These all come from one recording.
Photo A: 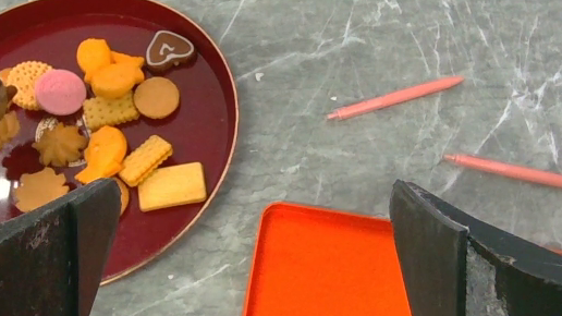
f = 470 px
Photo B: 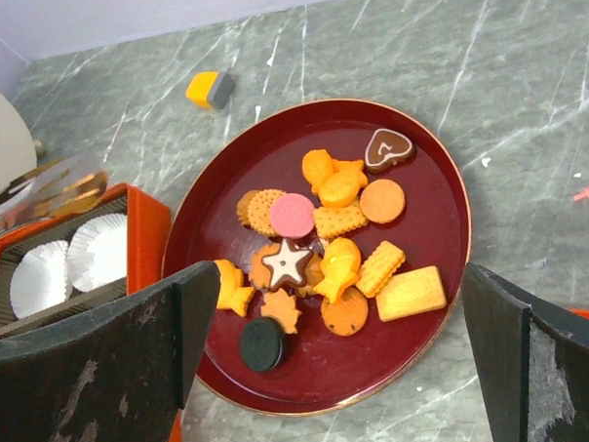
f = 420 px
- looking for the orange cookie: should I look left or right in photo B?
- right
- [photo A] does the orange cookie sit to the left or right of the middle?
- left
